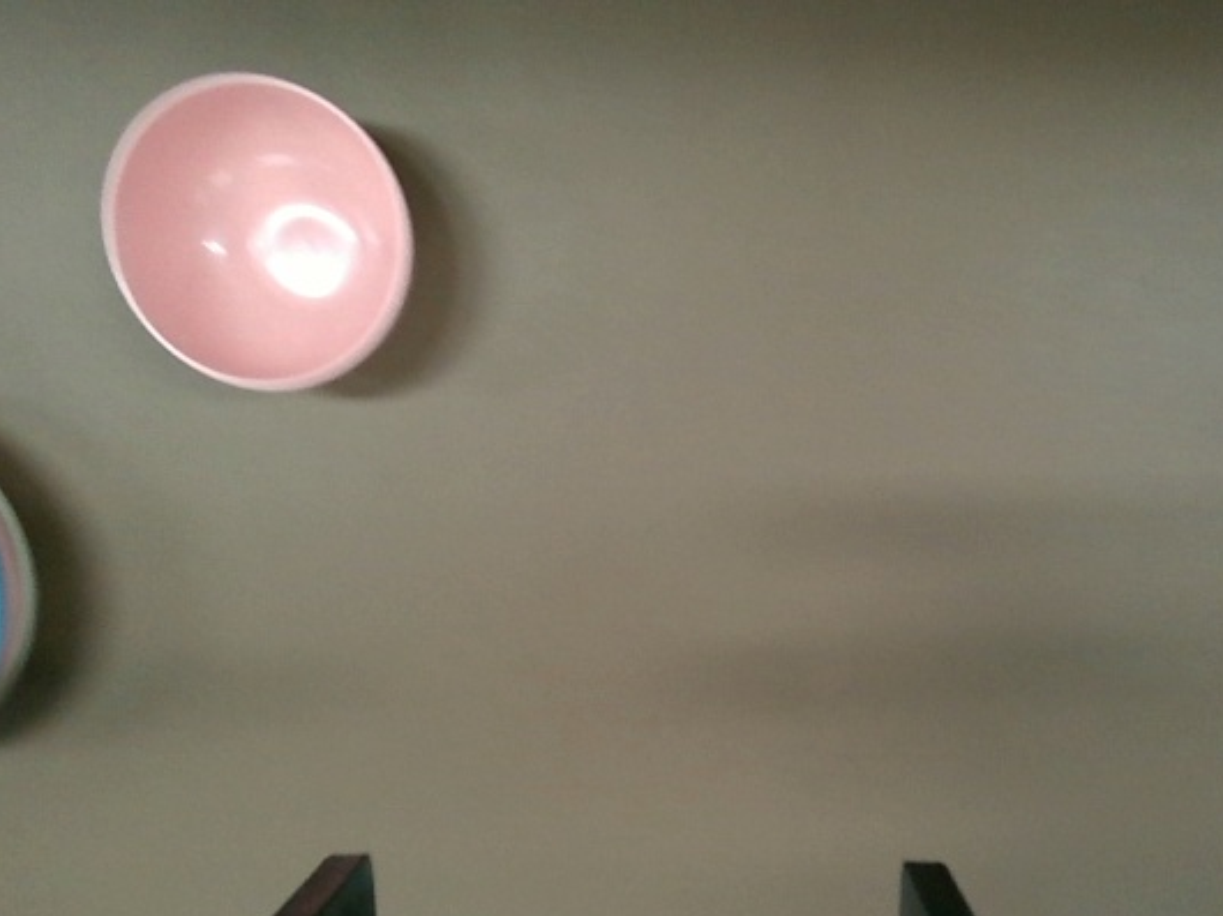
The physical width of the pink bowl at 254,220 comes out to 14.0 centimeters.
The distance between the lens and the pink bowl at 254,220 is 43.7 centimeters.
